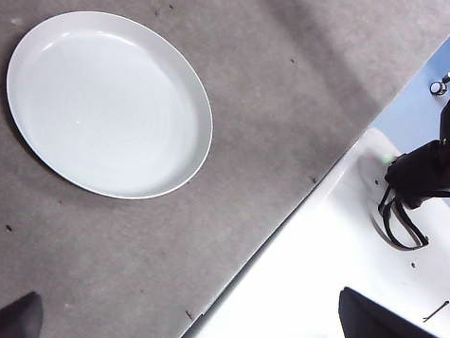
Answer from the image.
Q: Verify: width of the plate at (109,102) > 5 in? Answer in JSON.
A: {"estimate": true}
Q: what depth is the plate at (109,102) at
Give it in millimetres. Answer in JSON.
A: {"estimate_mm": 396}
